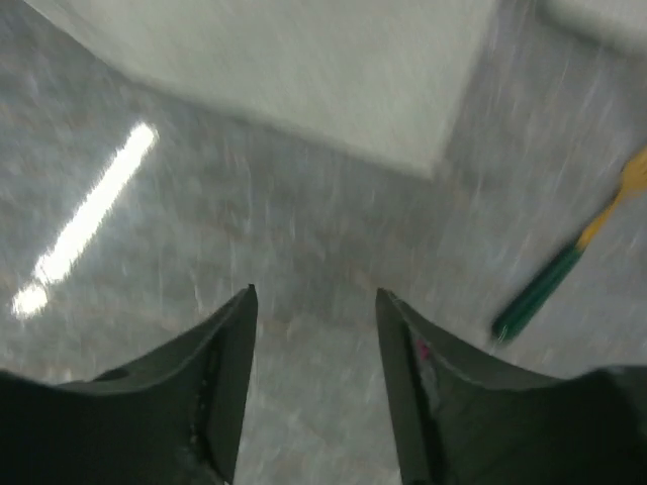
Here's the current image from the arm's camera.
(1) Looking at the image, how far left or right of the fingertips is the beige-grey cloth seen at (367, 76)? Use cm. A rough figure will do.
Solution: 3 cm to the right, more or less.
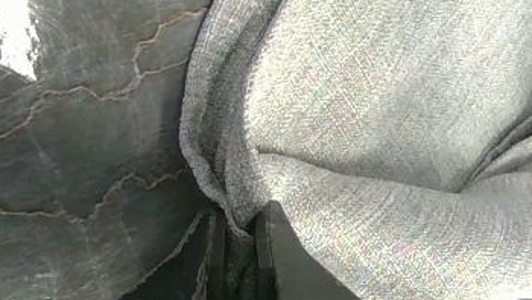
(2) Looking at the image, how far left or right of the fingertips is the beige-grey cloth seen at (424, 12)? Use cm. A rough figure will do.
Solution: 6 cm to the right, more or less.
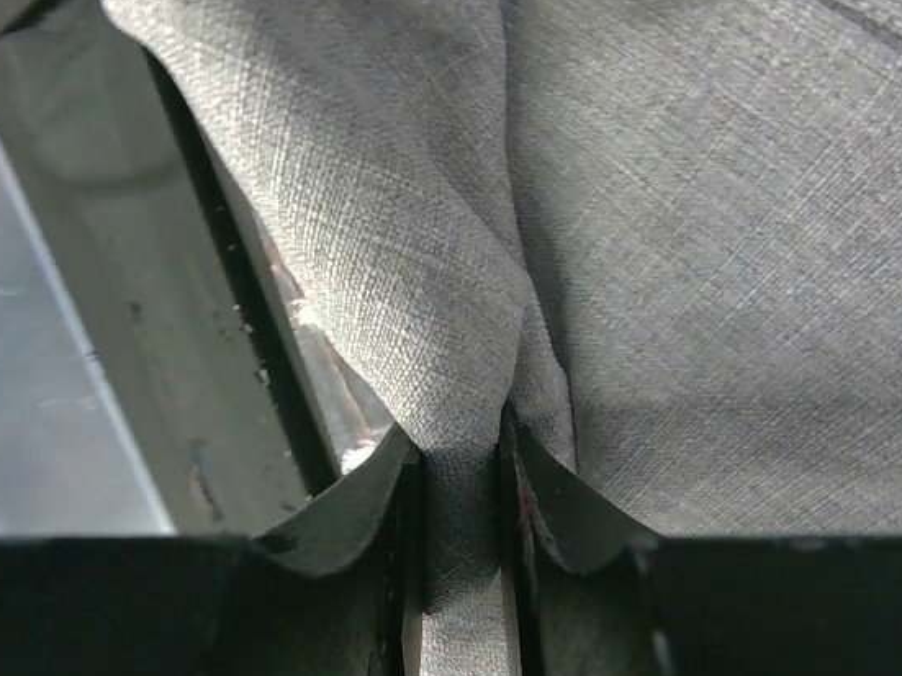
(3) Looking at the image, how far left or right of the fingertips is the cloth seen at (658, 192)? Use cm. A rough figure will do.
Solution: 4 cm to the right, more or less.
